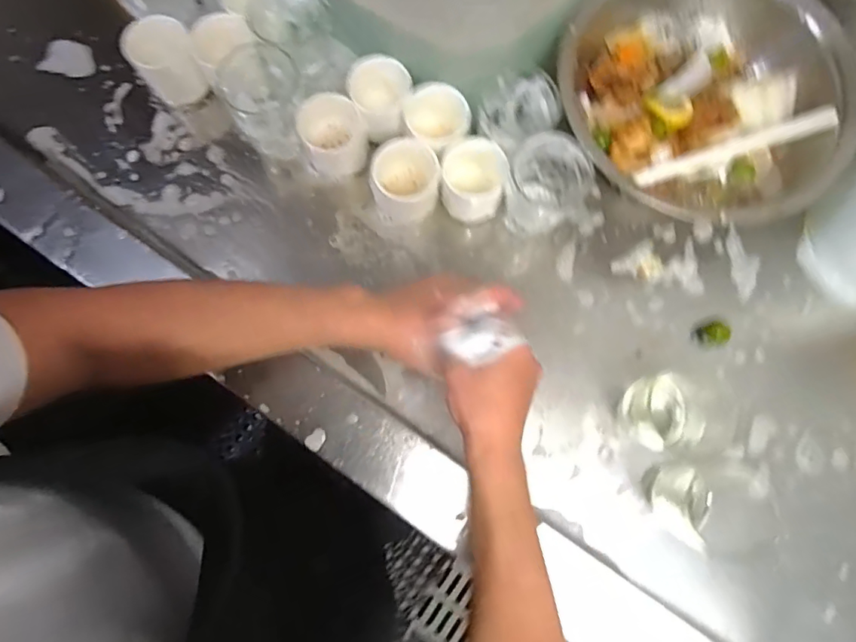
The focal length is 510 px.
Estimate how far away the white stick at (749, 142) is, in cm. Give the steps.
Endpoints: (636, 185), (837, 113)
Actual size: about 21.5 cm
Apparent size = sqrt((837 - 636)^2 + (185 - 113)^2) = 214 px
Distance = focal length * actual size / apparent size = 510 * 21.5 / 214 = 51.2 cm
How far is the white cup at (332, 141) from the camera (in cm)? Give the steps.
Endpoints: (332, 92), (332, 178)
Actual size: about 9.4 cm
Apparent size = 178 - 92 = 86 px
Distance = focal length * actual size / apparent size = 510 * 9.4 / 86 = 55.7 cm
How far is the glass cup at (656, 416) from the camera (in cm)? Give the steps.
Endpoints: (618, 414), (704, 414)
Actual size: about 8.5 cm
Apparent size = 704 - 618 = 86 px
Distance = focal length * actual size / apparent size = 510 * 8.5 / 86 = 50.4 cm
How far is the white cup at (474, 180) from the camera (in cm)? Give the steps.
Endpoints: (473, 136), (473, 224)
Actual size: about 9.4 cm
Apparent size = 224 - 136 = 88 px
Distance = focal length * actual size / apparent size = 510 * 9.4 / 88 = 54.5 cm
